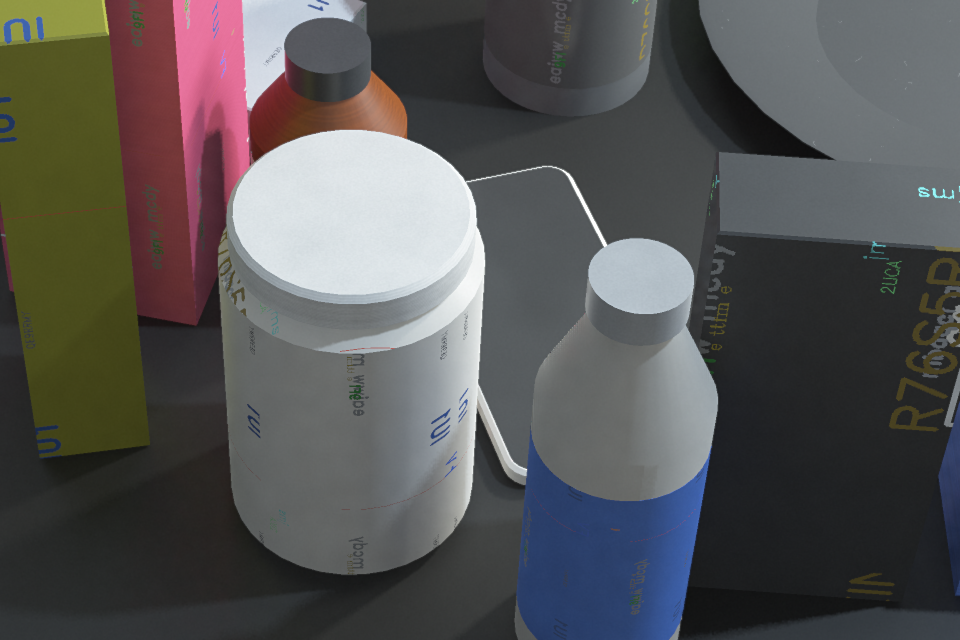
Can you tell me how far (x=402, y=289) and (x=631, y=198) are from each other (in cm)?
24.5

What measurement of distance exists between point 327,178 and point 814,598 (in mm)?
222

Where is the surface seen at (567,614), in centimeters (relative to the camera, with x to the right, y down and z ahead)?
(2.8, 9.3, 73.0)

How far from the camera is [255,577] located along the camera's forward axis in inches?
30.81

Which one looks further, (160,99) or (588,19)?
(588,19)

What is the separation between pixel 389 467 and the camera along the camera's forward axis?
74.0cm

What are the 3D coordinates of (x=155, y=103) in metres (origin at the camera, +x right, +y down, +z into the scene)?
(-0.110, -0.073, 0.783)

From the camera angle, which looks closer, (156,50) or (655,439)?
(655,439)

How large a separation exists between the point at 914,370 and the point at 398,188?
168 mm

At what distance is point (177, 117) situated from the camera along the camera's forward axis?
785 mm

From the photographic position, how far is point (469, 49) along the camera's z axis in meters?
0.976

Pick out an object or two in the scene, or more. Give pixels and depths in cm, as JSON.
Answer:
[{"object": "box", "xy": [825, 370], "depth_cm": 70.4}, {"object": "bottle", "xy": [617, 457], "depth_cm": 67.1}]

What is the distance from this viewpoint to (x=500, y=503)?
31.84 inches

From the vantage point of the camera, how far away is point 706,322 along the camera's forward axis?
2.270 ft

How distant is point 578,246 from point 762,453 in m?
0.176

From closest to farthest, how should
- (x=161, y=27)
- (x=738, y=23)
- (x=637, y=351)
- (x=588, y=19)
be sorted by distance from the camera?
1. (x=637, y=351)
2. (x=161, y=27)
3. (x=588, y=19)
4. (x=738, y=23)

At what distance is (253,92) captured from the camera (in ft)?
2.977

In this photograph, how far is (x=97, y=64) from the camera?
69.1 centimetres
